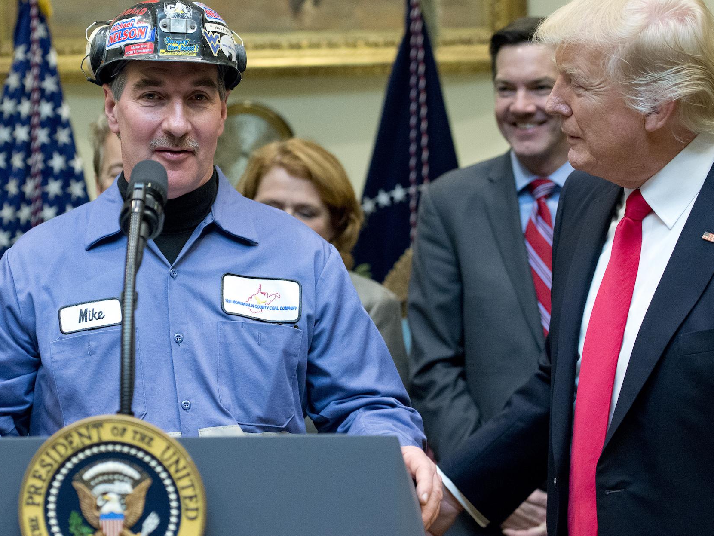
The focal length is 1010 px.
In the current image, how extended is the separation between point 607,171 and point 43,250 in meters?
1.09

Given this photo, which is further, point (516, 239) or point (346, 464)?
point (516, 239)

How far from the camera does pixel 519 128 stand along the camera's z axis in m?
3.12

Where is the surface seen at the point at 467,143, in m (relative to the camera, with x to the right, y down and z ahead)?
(0.60, -0.67, 5.44)

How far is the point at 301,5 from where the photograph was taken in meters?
5.38

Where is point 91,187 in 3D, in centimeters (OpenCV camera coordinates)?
(-150, -45, 571)

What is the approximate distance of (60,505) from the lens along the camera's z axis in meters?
1.10

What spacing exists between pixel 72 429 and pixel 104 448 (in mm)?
40

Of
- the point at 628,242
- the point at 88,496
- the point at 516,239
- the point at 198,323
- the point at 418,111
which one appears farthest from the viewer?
the point at 418,111

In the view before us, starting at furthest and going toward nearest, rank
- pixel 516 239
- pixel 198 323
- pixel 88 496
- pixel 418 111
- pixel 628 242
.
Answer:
1. pixel 418 111
2. pixel 516 239
3. pixel 628 242
4. pixel 198 323
5. pixel 88 496

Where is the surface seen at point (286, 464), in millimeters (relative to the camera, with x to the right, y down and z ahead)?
(-80, 222, 1133)

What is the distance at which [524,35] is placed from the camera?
10.4 ft

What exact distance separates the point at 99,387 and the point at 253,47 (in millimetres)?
3915

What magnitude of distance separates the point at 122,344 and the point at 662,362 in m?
1.05

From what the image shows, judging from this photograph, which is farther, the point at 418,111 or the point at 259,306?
the point at 418,111

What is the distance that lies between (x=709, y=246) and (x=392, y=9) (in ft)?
12.6

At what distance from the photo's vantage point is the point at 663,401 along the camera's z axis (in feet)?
5.99

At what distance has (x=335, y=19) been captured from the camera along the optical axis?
5.39 metres

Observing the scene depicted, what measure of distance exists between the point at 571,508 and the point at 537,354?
79cm

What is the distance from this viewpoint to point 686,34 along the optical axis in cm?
193

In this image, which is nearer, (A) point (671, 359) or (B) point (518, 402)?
(A) point (671, 359)

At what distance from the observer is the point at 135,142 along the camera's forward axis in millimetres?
1783

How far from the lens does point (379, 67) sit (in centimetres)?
535
